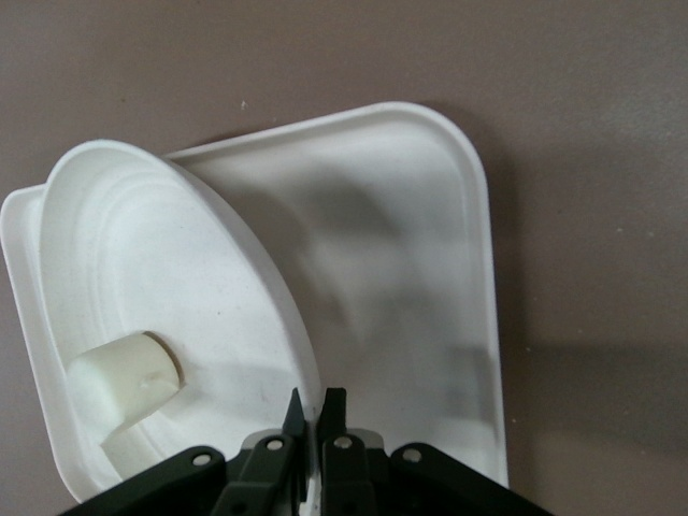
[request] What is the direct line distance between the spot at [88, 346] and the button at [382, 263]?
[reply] The camera can't see the button from here.
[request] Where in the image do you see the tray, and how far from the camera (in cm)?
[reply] [430, 269], 16 cm
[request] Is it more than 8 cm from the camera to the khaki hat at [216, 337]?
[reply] The camera can't see the khaki hat from here.
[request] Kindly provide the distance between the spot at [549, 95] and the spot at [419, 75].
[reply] Roughly 5 cm
